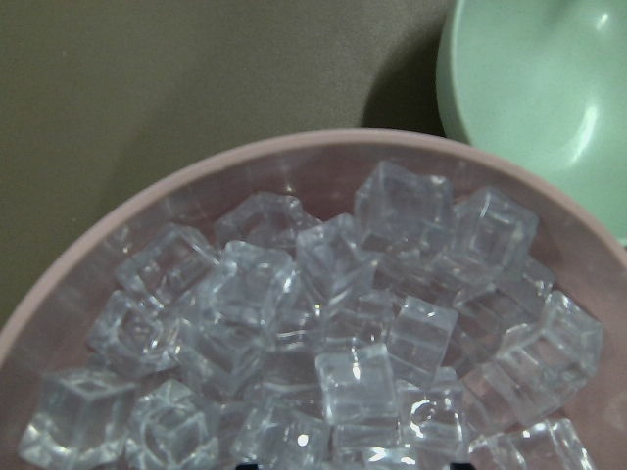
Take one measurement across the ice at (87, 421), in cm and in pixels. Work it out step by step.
True size ≈ 2.6 cm
Edges: (37, 409), (125, 431)
Size in the image = √((125 - 37)² + (431 - 409)²) = 91 px
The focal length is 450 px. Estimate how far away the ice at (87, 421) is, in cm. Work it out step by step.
Depth = focal length · true size / size in the image = 450 · 2.6 / 91 = 12.9 cm
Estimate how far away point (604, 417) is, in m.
0.148
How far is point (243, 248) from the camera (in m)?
0.139
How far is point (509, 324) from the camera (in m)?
0.144
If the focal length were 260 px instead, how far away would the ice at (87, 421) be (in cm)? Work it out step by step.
Depth = focal length · true size / size in the image = 260 · 2.6 / 91 = 7.4 cm
